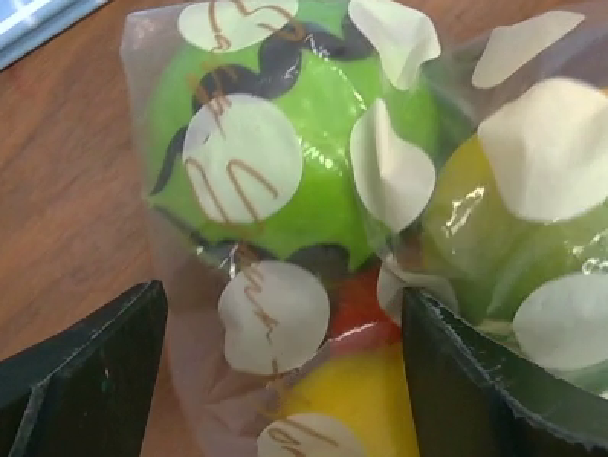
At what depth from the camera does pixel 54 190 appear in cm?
20.6

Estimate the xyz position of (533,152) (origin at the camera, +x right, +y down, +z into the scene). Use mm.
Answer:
(46, -15, 118)

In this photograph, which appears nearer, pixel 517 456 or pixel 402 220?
pixel 517 456

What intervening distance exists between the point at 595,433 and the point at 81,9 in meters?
0.195

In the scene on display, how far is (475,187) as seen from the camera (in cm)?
12.5

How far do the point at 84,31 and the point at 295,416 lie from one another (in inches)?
5.76

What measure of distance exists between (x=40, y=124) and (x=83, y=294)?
6.0 centimetres

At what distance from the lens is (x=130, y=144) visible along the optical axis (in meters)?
0.207

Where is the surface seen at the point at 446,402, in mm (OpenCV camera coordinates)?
(24, 29, 102)

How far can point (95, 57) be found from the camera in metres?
0.203

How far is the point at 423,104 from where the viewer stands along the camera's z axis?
0.443ft

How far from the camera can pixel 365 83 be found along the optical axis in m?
0.132

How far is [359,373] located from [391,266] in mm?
27

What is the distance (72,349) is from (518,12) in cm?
19.3

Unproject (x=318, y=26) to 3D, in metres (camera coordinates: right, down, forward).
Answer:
(0.003, -0.046, 0.134)

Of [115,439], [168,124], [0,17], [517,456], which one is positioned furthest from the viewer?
[0,17]

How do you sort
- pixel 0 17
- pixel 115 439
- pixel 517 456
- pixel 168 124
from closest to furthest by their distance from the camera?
pixel 517 456, pixel 115 439, pixel 168 124, pixel 0 17

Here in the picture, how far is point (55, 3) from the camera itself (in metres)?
0.190

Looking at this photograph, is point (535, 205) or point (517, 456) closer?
point (517, 456)

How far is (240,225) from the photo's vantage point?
13.2 cm

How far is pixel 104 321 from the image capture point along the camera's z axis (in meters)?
0.115

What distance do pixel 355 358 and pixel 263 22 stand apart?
82mm

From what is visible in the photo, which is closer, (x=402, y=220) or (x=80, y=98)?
(x=402, y=220)
